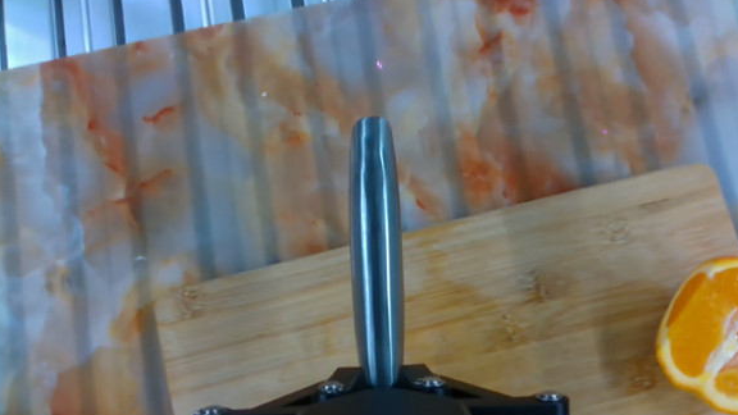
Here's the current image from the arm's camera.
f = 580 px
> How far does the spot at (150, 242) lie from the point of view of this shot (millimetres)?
366 mm
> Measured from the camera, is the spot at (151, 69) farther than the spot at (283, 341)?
yes
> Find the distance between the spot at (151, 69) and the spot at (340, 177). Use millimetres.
144 mm
